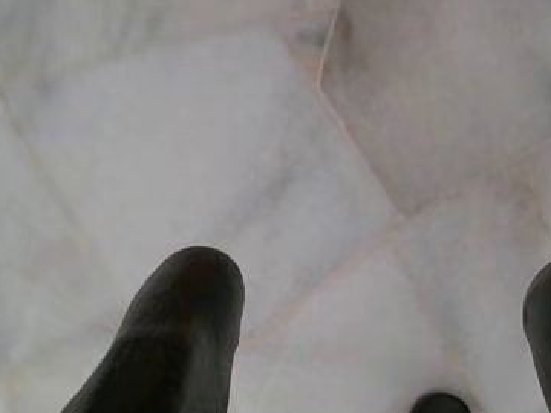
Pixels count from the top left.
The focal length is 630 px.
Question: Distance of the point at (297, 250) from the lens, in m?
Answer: 0.641m

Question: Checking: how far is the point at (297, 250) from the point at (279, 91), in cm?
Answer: 17.1cm

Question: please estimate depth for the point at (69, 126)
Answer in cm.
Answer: 69.9cm

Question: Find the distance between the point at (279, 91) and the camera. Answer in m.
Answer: 0.675m

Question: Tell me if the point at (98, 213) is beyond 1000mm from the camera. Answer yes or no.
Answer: no

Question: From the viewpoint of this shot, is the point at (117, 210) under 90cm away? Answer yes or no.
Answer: yes

